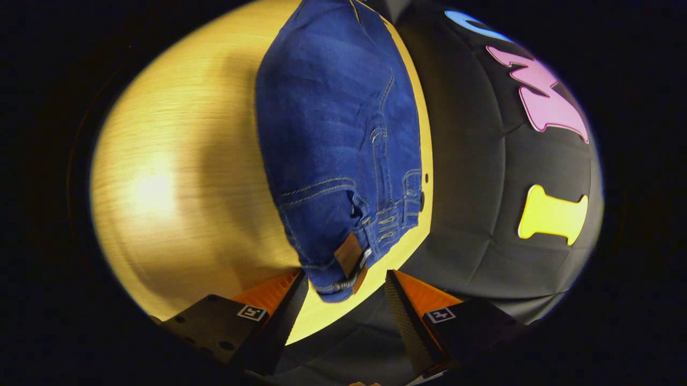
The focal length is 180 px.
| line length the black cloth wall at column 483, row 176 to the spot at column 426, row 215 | 236 millimetres |
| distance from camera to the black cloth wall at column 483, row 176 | 392 millimetres |
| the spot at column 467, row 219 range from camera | 460 millimetres |
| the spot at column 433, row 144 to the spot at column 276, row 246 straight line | 559 millimetres |
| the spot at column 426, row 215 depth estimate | 510 millimetres |
